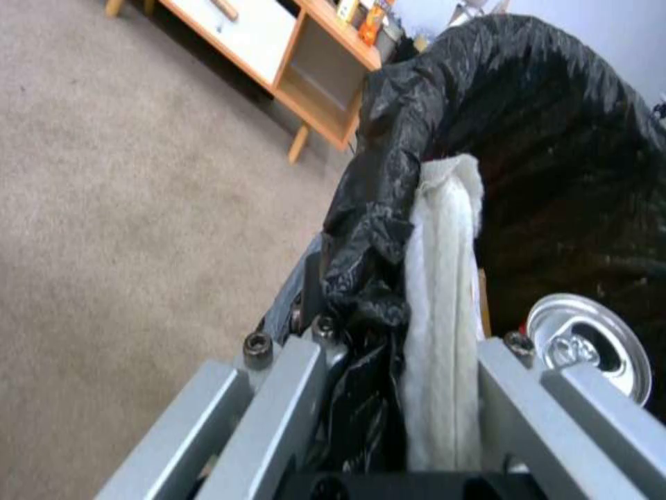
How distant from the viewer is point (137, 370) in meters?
0.563

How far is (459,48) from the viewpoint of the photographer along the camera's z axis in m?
0.127

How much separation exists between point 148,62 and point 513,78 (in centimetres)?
124.0

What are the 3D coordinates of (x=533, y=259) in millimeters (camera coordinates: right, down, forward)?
(128, 5, 217)

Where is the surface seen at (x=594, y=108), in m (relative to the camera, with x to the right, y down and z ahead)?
(0.124, -0.050, 0.160)

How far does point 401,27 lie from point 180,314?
11.589 feet

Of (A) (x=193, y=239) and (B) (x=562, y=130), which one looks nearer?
(B) (x=562, y=130)

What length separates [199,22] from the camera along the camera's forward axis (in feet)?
3.555

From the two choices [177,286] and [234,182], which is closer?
[177,286]

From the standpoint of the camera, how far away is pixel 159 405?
55.4cm

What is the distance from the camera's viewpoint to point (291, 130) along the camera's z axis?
1.437 m

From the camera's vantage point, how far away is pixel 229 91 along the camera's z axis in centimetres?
130.9

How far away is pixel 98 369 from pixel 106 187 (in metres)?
0.342

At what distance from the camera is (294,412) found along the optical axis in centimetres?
6.9

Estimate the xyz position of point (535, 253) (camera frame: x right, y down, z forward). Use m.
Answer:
(0.129, 0.002, 0.216)

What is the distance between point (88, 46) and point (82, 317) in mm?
727

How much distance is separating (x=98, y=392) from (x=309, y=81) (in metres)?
1.165

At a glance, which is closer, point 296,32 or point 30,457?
point 30,457

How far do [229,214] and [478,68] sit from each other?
2.799 feet

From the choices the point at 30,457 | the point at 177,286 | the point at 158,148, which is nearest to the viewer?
the point at 30,457

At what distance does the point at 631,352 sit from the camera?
0.518ft

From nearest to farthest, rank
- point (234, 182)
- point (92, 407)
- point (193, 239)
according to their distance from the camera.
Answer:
point (92, 407), point (193, 239), point (234, 182)

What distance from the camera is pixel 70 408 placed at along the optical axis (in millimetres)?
482
